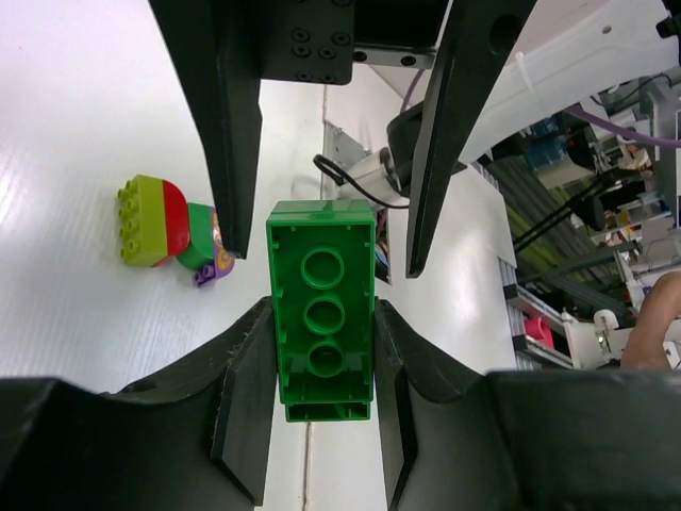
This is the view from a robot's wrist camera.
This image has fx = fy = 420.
**Question:** Is the gripper opening of 0.6 inches too narrow to fit around the long green brick near <320, 240>? Yes or no?
**Answer:** Yes

**Question:** The yellow-green brick near <143, 208> stays put; if you carried the long green brick near <320, 240> there, would you move it right or left across the image?
**Answer:** Left

**Question:** If the robot picked up the long green brick near <320, 240> and set it down at the yellow-green brick near <143, 208>, would the object move farther from the camera or closer to the camera?
**Answer:** Farther

